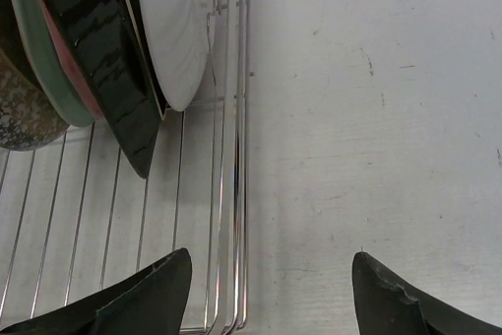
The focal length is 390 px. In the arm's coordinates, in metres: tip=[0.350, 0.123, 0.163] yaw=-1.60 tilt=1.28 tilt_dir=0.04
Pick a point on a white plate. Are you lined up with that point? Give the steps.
White plate: at (175, 3)
Spot straight below the gripper: (323, 315)
Gap right in the image: about -0.065 m
Gap up in the image: about 0.164 m
Image right, in the arm's axes = (cos(yaw), sin(yaw)) = (cos(-1.60), sin(-1.60)) = (-0.029, -1.000)
Image up, in the arm's axes = (-sin(yaw), cos(yaw)) = (1.000, -0.029)
Move = gap right * image right + gap up * image up = -0.065 * (-0.029, -1.000) + 0.164 * (1.000, -0.029) = (0.166, 0.060) m
Target = tip + move = (0.350, 0.123) + (0.166, 0.060) = (0.516, 0.183) m
Length of the move = sqrt(0.166^2 + 0.060^2) = 0.177 m
Lined up (within 0.02 m)? 0.177 >= 0.02, so no
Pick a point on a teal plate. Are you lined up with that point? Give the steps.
Teal plate: at (62, 95)
Spot straight below the gripper: (323, 315)
Gap right in the image: about -0.158 m
Gap up in the image: about 0.132 m
Image right, in the arm's axes = (cos(yaw), sin(yaw)) = (cos(-1.60), sin(-1.60)) = (-0.029, -1.000)
Image up, in the arm's axes = (-sin(yaw), cos(yaw)) = (1.000, -0.029)
Move = gap right * image right + gap up * image up = -0.158 * (-0.029, -1.000) + 0.132 * (1.000, -0.029) = (0.137, 0.154) m
Target = tip + move = (0.350, 0.123) + (0.137, 0.154) = (0.487, 0.277) m
Length of the move = sqrt(0.137^2 + 0.154^2) = 0.206 m
Lined up (within 0.02 m)? 0.206 >= 0.02, so no
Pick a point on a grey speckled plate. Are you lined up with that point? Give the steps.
Grey speckled plate: at (14, 114)
Spot straight below the gripper: (323, 315)
Gap right in the image: about -0.179 m
Gap up in the image: about 0.112 m
Image right, in the arm's axes = (cos(yaw), sin(yaw)) = (cos(-1.60), sin(-1.60)) = (-0.029, -1.000)
Image up, in the arm's axes = (-sin(yaw), cos(yaw)) = (1.000, -0.029)
Move = gap right * image right + gap up * image up = -0.179 * (-0.029, -1.000) + 0.112 * (1.000, -0.029) = (0.117, 0.176) m
Target = tip + move = (0.350, 0.123) + (0.117, 0.176) = (0.467, 0.299) m
Length of the move = sqrt(0.117^2 + 0.176^2) = 0.211 m
Lined up (within 0.02 m)? 0.211 >= 0.02, so no
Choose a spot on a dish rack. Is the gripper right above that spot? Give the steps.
Dish rack: at (66, 223)
Spot straight below the gripper: (323, 315)
Gap right in the image: about -0.236 m
Gap up in the image: about 0.087 m
Image right, in the arm's axes = (cos(yaw), sin(yaw)) = (cos(-1.60), sin(-1.60)) = (-0.029, -1.000)
Image up, in the arm's axes = (-sin(yaw), cos(yaw)) = (1.000, -0.029)
Move = gap right * image right + gap up * image up = -0.236 * (-0.029, -1.000) + 0.087 * (1.000, -0.029) = (0.094, 0.233) m
Target = tip + move = (0.350, 0.123) + (0.094, 0.233) = (0.444, 0.356) m
Length of the move = sqrt(0.094^2 + 0.233^2) = 0.251 m
Lined up (within 0.02 m)? 0.251 >= 0.02, so no
